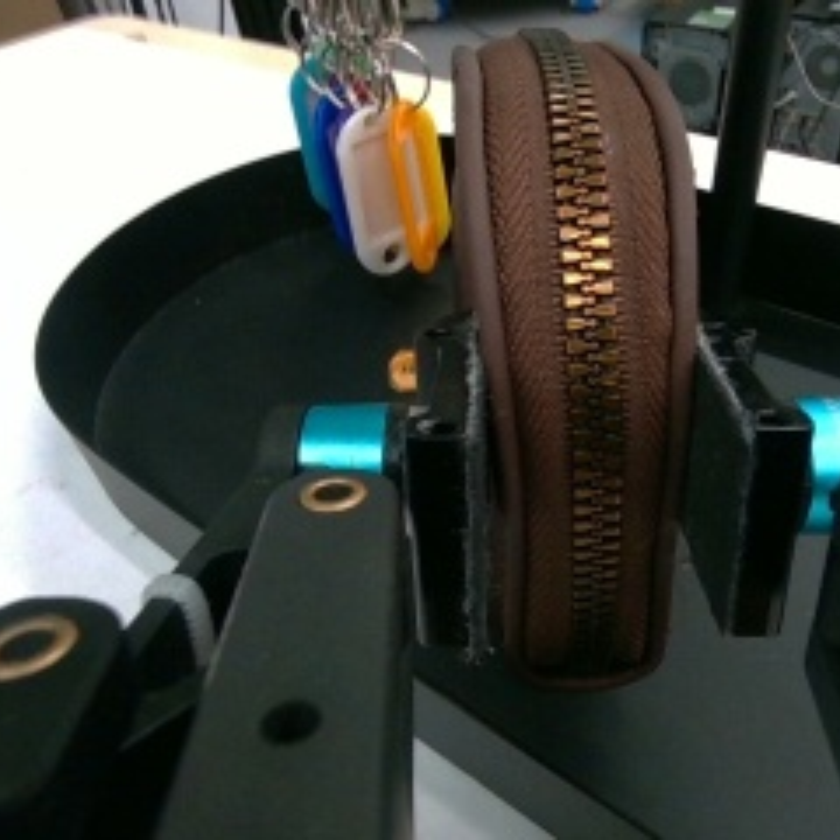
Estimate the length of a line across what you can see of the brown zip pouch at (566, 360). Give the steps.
Real span ≈ 2.6 cm
Endpoints: (484, 360), (691, 360)
Span in the image = 691 − 484 = 207 px
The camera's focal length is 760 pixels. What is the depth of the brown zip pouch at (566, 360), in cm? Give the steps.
Distance = focal length × real span ÷ span in the image = 760 × 2.6 ÷ 207 = 9.5 cm
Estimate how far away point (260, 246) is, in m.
0.252
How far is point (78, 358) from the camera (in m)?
0.195
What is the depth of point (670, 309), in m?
0.096
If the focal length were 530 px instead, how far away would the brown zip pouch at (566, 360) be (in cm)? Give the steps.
Distance = focal length × real span ÷ span in the image = 530 × 2.6 ÷ 207 = 6.7 cm
